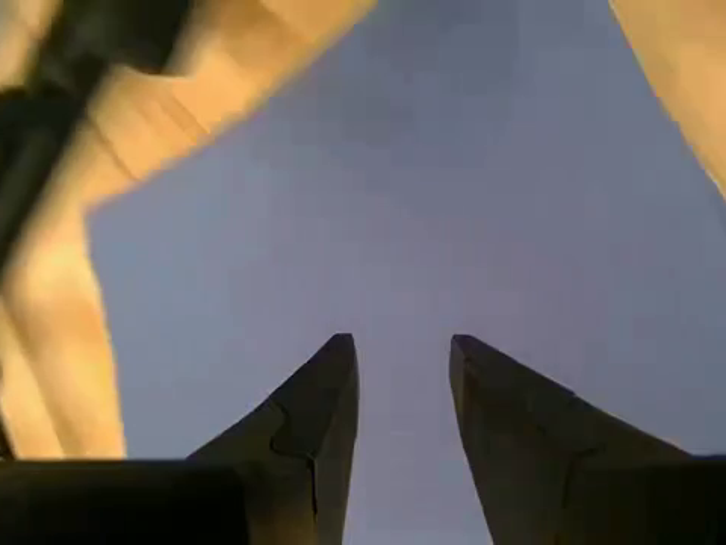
[request] Can you tell how much farther the camera is from the blue sheet seen at x=489, y=197 than from the spot at x=698, y=355? (Unit: cm)
[reply] 4.2
[request] depth from camera for the spot at x=201, y=373
(Unit: cm)
[reply] 26.6
[request] depth from camera for the spot at x=651, y=385
(Unit: cm)
[reply] 15.9
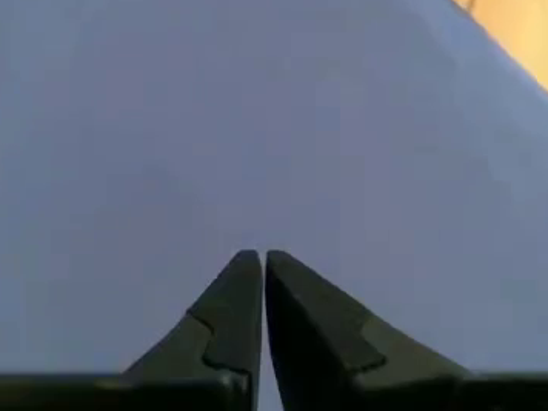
[request] Can you tell how much farther the camera is from the spot at x=459, y=137 than from the spot at x=408, y=360? (Unit: cm)
[reply] 15.9
[request] depth from camera for the spot at x=471, y=133
(Unit: cm)
[reply] 22.4
[request] depth from camera for the blue sheet seen at x=185, y=110
(Unit: cm)
[reply] 18.7
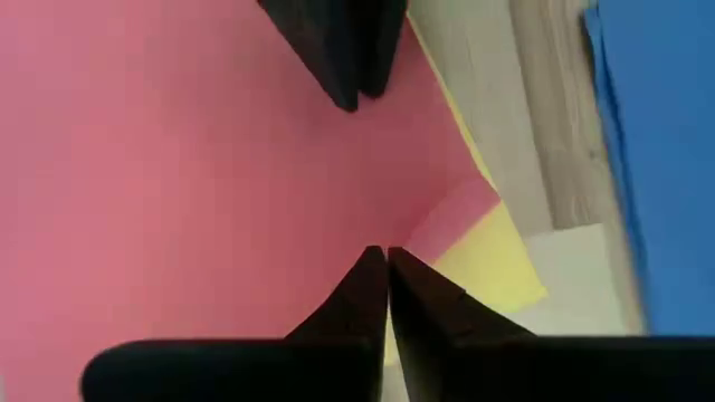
[request] depth from camera for the yellow sheet seen at x=491, y=262
(Unit: cm)
[reply] 15.0
[request] depth from camera for the spot at x=301, y=76
(Unit: cm)
[reply] 15.6
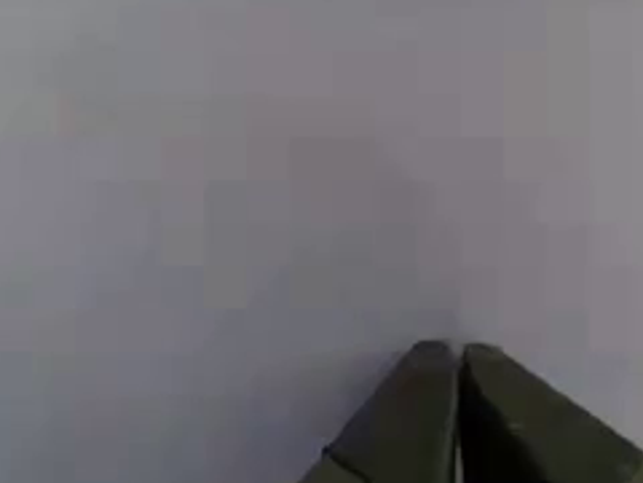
[request] depth from camera for the spot at x=151, y=41
(Unit: cm)
[reply] 10.0
[request] depth from camera for the top blue sheet seen at x=320, y=100
(Unit: cm)
[reply] 10.3
